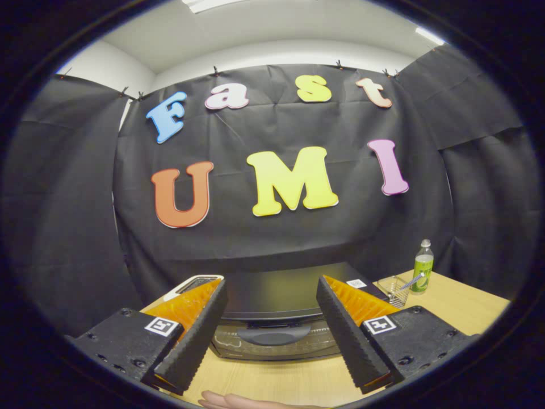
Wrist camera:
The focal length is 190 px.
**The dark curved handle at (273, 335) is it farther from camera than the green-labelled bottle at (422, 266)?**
No.

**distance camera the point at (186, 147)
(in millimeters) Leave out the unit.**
768

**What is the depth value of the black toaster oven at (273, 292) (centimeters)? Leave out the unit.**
31.2

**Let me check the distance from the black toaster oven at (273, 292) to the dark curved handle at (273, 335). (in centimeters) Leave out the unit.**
11.3

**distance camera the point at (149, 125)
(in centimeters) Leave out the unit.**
80.8

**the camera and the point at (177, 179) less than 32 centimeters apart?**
No.

